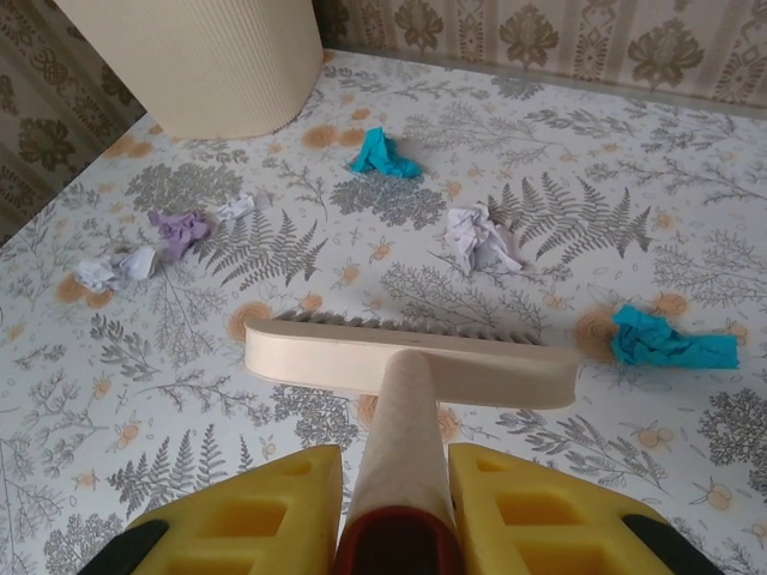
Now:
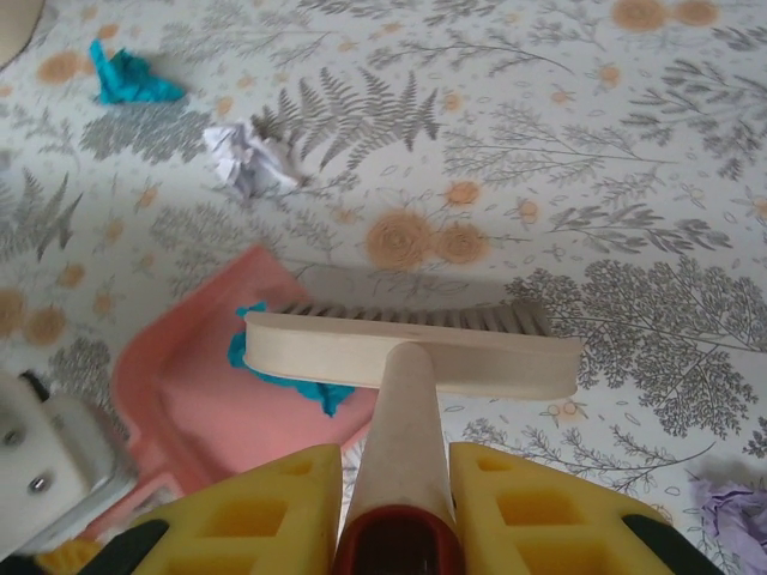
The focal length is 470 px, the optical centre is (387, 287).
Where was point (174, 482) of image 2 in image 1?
hidden
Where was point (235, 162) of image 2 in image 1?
[474, 239]
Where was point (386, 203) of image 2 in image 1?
[596, 298]
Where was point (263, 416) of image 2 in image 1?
hidden
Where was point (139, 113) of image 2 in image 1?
[380, 182]
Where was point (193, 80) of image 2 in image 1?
[429, 164]
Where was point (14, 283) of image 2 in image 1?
[265, 299]
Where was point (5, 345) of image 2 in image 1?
hidden
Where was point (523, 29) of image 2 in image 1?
[739, 167]
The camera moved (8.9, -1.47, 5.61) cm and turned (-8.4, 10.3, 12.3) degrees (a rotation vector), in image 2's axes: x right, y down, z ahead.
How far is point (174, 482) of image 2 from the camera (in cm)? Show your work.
In image 1: hidden, so can't triangulate
Estimated depth ≈ 27.1 cm
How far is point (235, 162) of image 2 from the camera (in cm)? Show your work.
In image 1: (474, 239)
Lens distortion: small
Corrected for the turn = (474, 239) rotated by (8.4, -10.3, -12.3) degrees = (370, 161)
Shift in x = 370 - 235 = 135 px
Pixels from centre = 370 - 387 = -17 px
Depth = (focal length · move right - pixels from centre · move ahead) / shift = (470 · 8.9 - (-17) · 5.61) / 135 = (4183 - (-95.37)) / 135 = 4278.37 / 135 = 31.7 cm
